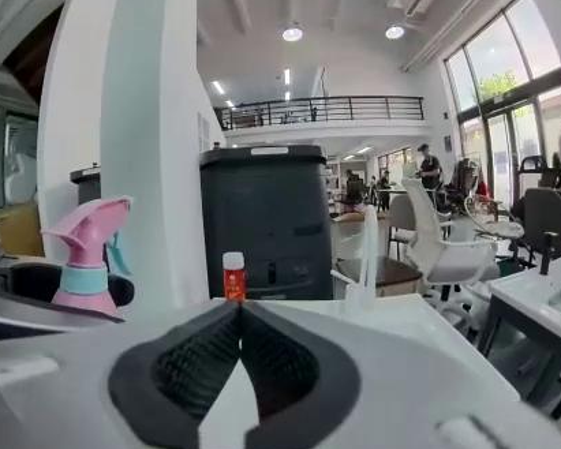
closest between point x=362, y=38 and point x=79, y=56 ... point x=79, y=56
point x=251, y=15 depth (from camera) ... 3549 millimetres
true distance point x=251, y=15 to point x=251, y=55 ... 1131 millimetres
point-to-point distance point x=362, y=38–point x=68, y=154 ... 6954 millimetres
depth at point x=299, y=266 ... 840 millimetres
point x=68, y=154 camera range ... 752 millimetres
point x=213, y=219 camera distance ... 742 millimetres
